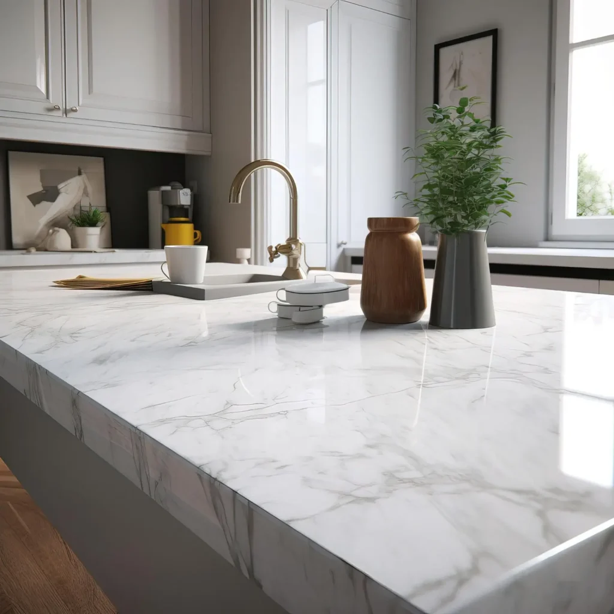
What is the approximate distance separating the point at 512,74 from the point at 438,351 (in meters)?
3.00

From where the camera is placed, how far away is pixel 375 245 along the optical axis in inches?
34.9

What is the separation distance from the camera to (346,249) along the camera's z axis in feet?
11.2

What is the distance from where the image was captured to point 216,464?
368 mm

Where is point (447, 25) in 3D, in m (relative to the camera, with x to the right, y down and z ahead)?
(0.80, -1.60, 3.54)

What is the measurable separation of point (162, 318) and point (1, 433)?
28.8 inches

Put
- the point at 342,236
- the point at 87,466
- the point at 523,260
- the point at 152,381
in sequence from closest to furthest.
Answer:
the point at 152,381 → the point at 87,466 → the point at 523,260 → the point at 342,236

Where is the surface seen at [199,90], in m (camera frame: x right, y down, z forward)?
(-0.56, -1.12, 3.24)

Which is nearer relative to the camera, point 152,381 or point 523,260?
point 152,381

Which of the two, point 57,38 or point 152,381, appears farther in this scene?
point 57,38

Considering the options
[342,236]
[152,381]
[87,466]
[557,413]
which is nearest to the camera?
[557,413]

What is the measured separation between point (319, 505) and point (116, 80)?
302 cm

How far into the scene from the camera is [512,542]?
276 mm

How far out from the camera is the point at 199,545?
0.57 metres

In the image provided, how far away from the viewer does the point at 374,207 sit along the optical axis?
3541mm

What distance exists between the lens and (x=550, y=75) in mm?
3129

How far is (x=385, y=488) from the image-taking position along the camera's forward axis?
333mm

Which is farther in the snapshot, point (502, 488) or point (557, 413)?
point (557, 413)

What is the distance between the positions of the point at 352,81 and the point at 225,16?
74cm

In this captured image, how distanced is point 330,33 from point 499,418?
317 cm

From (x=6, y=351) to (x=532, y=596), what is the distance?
67cm

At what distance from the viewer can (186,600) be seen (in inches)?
23.6

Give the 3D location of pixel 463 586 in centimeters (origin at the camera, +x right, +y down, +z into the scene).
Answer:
(6, 11, 25)
